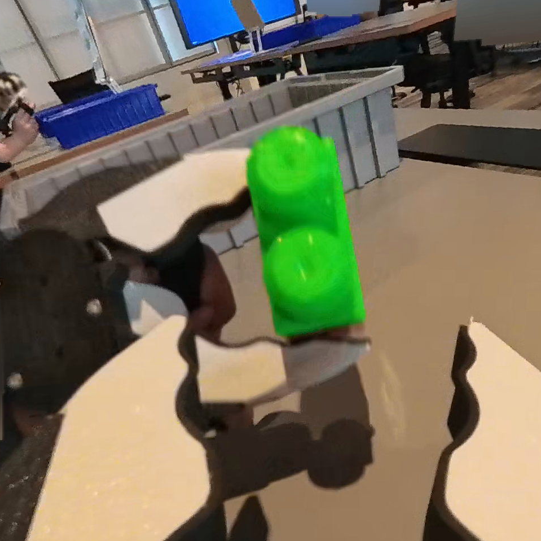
**Question:** Where along the depth axis is the spot at 238,454, counting from the camera?
(a) 1107 millimetres
(b) 510 millimetres
(c) 235 millimetres
**Answer:** (c)

**Question:** Looking at this photo, what's the depth of the spot at 84,132?
(a) 1252 millimetres
(b) 1880 millimetres
**Answer:** (b)

**Question:** Judging from the image, how far is the spot at 84,132 from the spot at 238,454?
(a) 3238 millimetres
(b) 1853 millimetres
**Answer:** (b)

**Question:** Seen from the camera, which is farther off, the spot at 471,144 or the spot at 150,91?
(a) the spot at 150,91
(b) the spot at 471,144
**Answer:** (a)

**Question:** How much greater is the camera distance to the spot at 193,8 than to the spot at 513,189?
(a) 2634 millimetres
(b) 5319 millimetres
(c) 1304 millimetres
**Answer:** (b)

**Question:** Give the depth of the spot at 326,324 relative to the camera.
(a) 151 millimetres
(b) 77 millimetres
**Answer:** (a)

**Question:** what is distance between the spot at 471,144 and the spot at 326,324
(a) 323 millimetres
(b) 487 millimetres
(c) 1110 millimetres
(d) 736 millimetres
**Answer:** (b)

